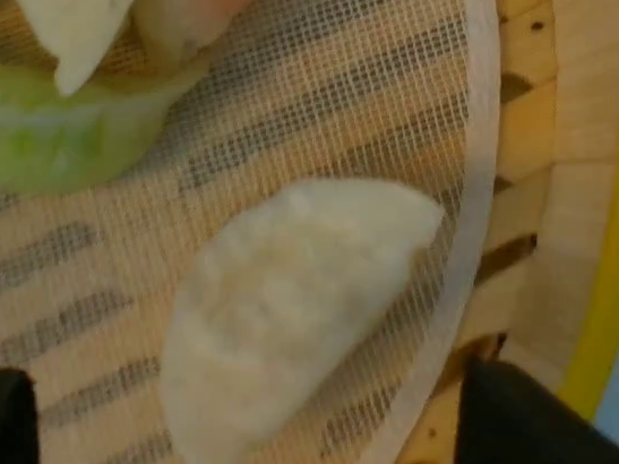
In the real world, how wide is the pale pleated crescent dumpling? (in inches) Just the number.
1.4
how long is the thing, the pale pleated crescent dumpling
(in inches) Just the number.
2.5
